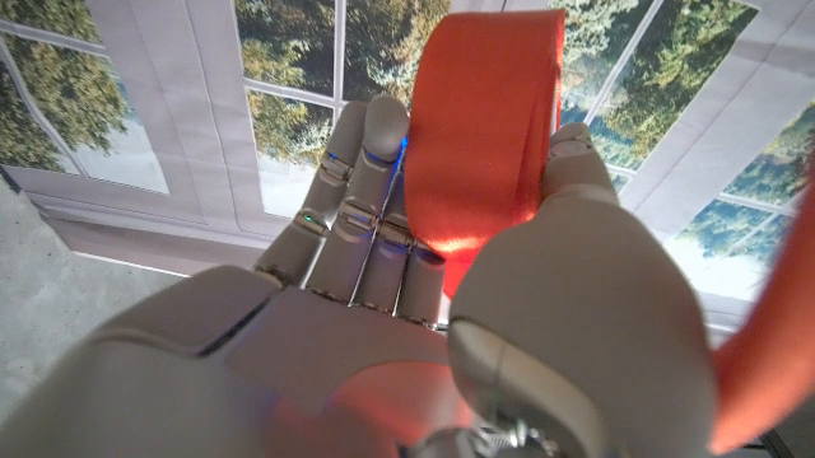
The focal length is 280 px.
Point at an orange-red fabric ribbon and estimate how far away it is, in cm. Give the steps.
Location: (485, 112)
Edge pixels: (409, 141), (545, 158)
Size in the image = √((545 - 409)² + (158 - 141)²) = 137 px
True size ≈ 4.3 cm
Depth = focal length × true size / size in the image = 280 × 4.3 / 137 = 8.8 cm
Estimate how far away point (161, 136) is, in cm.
40.8
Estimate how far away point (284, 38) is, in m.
0.329
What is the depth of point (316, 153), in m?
0.422
